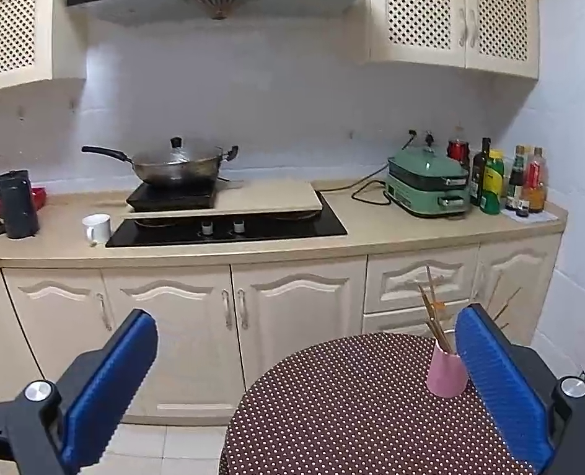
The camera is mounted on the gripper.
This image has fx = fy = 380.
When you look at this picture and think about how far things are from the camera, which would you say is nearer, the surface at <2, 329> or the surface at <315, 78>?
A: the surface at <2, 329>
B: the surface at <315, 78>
A
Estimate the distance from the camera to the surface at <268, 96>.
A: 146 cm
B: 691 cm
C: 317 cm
A
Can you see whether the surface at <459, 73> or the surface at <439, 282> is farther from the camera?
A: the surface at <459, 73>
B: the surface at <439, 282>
A
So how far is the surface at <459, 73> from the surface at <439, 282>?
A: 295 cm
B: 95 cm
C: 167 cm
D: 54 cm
B
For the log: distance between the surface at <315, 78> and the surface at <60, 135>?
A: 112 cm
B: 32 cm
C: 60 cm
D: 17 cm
A
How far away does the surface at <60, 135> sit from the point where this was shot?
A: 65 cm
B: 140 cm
B
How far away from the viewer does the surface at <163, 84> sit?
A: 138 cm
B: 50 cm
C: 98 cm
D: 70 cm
A
